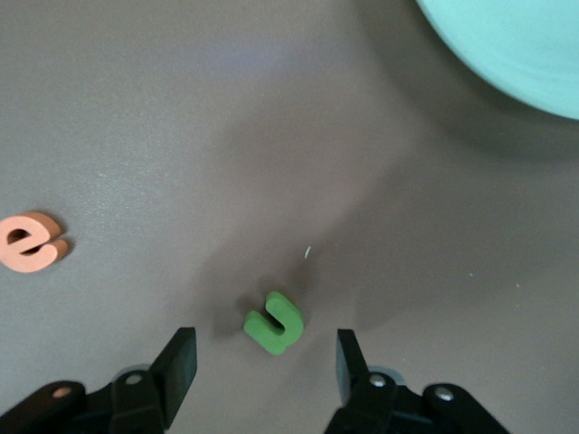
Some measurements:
How much distance lies between the spot near <181, 108> and the green plate near <517, 45>, point to point (millimetres)? Return JSON.
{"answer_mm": 144}

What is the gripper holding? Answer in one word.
Nothing

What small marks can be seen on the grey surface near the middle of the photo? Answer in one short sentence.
There are a few tiny pale specks on it.

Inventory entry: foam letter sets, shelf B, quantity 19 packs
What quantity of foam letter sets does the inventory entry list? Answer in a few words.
19 packs

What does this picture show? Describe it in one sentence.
A black two-jawed gripper is open over a grey surface with a green letter-shaped piece, an orange letter e and part of a round turquoise object.

